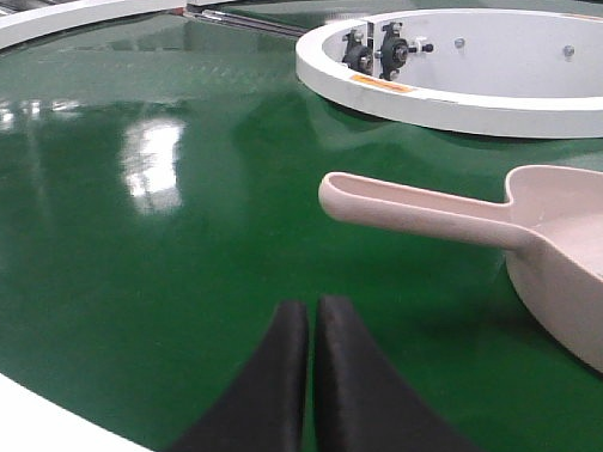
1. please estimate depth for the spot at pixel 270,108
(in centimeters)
71.7 centimeters.
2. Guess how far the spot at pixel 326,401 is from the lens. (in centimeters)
9.8 centimeters.
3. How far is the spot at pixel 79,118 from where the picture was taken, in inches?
26.8 inches.
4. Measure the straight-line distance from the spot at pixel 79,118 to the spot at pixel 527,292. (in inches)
20.9 inches.
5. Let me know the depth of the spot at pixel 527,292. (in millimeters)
360 millimeters.
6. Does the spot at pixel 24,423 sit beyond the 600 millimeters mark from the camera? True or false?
False.
